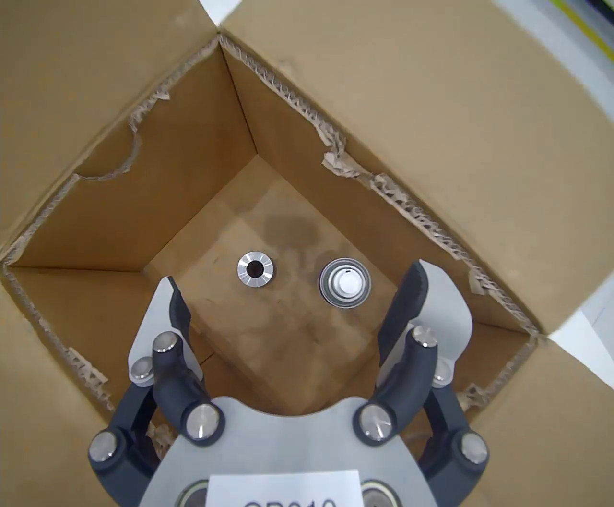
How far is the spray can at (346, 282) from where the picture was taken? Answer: 27.4 cm.
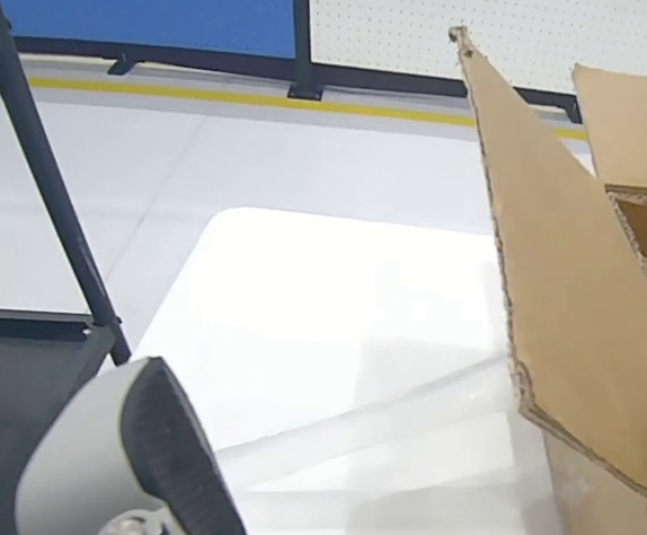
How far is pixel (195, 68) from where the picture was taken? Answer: 262.1 cm.
